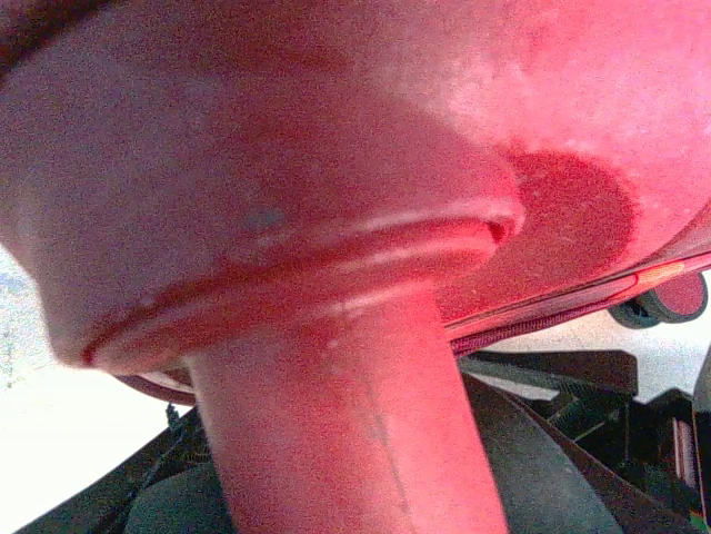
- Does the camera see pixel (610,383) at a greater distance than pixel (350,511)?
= Yes.
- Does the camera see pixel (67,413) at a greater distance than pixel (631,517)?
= Yes.
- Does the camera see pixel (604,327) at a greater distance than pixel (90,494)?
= Yes.
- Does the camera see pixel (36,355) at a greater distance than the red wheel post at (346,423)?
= Yes.
